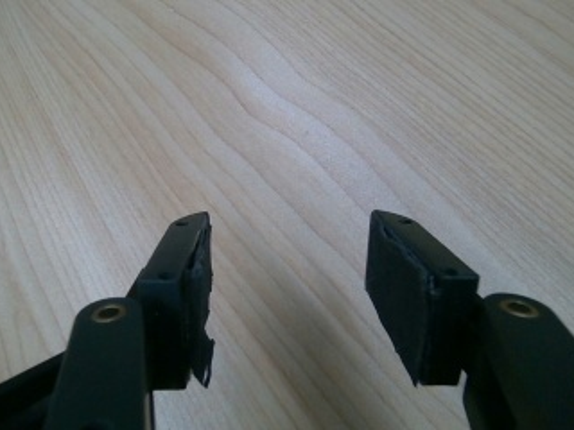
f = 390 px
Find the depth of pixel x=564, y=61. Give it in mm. Maybe 161 mm.
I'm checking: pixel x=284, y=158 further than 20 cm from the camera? No.
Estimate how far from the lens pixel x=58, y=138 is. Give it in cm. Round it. Its depth is about 15 cm.
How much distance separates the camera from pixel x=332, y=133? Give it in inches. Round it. It's 6 in away.
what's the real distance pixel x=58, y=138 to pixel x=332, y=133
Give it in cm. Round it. Roughly 11 cm.
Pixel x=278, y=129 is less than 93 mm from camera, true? No.
